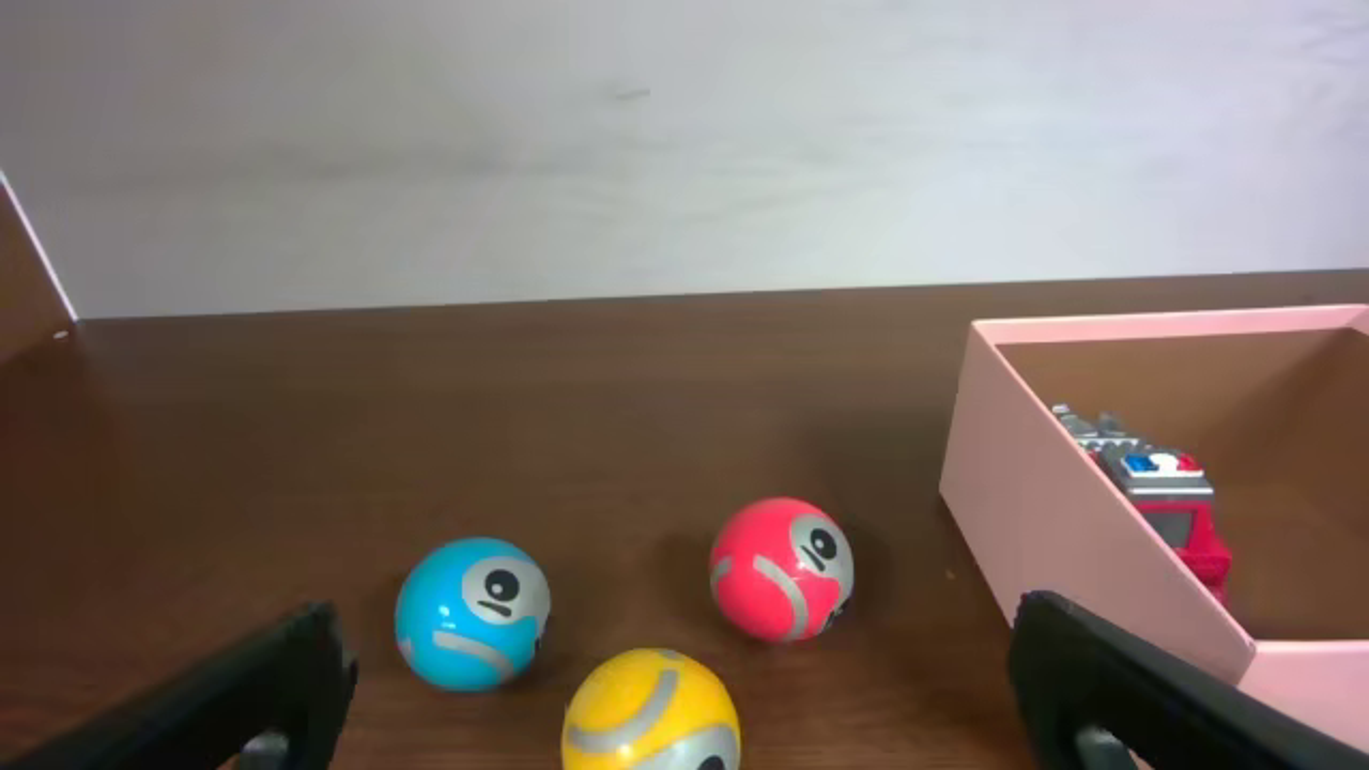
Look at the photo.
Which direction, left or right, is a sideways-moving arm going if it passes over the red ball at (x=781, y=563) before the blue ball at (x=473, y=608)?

left

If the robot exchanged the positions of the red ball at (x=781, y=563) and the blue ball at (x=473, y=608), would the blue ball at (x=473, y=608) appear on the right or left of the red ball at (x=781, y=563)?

right

